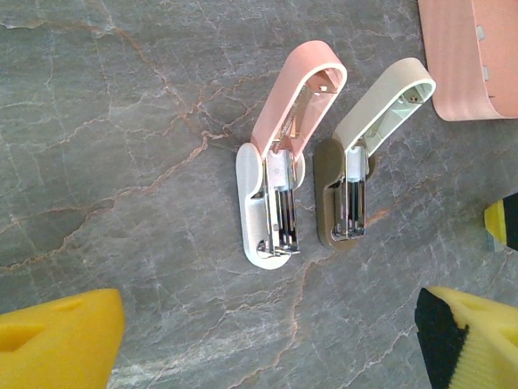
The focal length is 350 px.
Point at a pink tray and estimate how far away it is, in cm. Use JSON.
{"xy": [485, 10], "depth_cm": 31.4}
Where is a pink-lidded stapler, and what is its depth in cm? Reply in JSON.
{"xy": [313, 76], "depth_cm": 13.7}
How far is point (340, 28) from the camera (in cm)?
23.0
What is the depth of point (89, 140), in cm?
15.3
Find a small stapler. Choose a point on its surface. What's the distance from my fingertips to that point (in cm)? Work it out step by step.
Where the fingertips would meet: pixel (268, 305), depth ≈ 9.4 cm
Small stapler: pixel (344, 161), depth ≈ 19.3 cm
Ahead = object depth − fingertip depth = 19.3 − 9.4 = 9.9 cm
Right of the fingertips ≈ 4.3 cm
Down from the fingertips ≈ -4.2 cm
Total distance = √(ahead² + right² + down²) = √(9.9² + 4.3² + (-4.2)²) = 11.6 cm
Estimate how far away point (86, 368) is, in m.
0.08
